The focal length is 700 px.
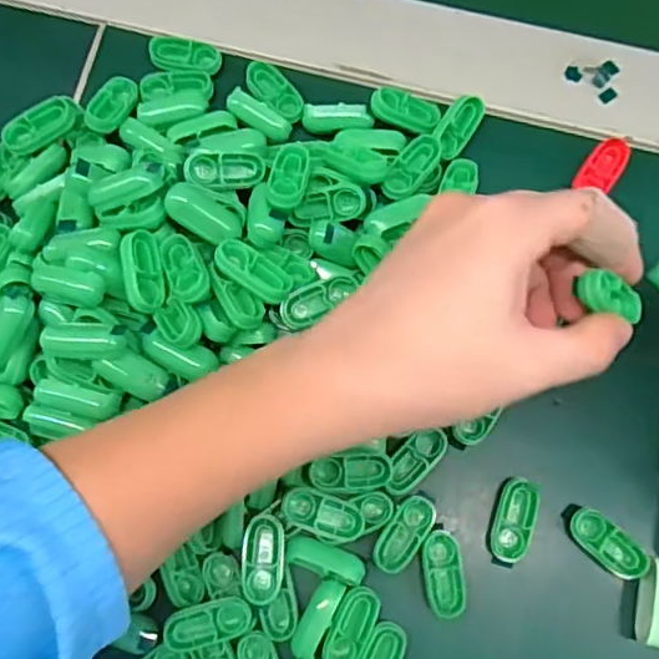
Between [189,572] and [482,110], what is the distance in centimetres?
24.5

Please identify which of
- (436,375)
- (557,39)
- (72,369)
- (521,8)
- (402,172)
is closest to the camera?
(436,375)

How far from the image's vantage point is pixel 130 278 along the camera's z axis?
27.6 cm

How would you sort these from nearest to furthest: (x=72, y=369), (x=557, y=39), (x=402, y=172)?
(x=72, y=369)
(x=402, y=172)
(x=557, y=39)

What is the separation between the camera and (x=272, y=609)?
0.919ft

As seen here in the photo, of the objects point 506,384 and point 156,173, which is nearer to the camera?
point 506,384

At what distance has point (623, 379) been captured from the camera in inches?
12.18

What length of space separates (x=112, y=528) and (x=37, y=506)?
24 millimetres

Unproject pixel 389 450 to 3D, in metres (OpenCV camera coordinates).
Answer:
(0.026, 0.052, 0.296)

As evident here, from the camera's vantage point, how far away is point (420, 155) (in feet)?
1.03

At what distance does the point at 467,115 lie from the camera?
0.33m

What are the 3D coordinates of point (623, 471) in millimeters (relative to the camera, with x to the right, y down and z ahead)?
(126, 61, 298)

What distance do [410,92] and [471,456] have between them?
169 mm

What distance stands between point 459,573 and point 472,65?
0.24 meters

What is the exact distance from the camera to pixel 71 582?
21.2 cm

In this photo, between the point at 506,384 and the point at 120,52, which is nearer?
the point at 506,384

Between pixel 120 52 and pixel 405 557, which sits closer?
pixel 405 557

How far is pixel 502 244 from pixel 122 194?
154 mm

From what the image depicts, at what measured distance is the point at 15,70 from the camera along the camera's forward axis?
23.54 inches

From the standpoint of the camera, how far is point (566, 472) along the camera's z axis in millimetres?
300

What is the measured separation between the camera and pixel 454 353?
0.23m

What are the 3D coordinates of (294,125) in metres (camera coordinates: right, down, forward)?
(-0.017, -0.096, 0.333)

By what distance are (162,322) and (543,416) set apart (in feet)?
0.56
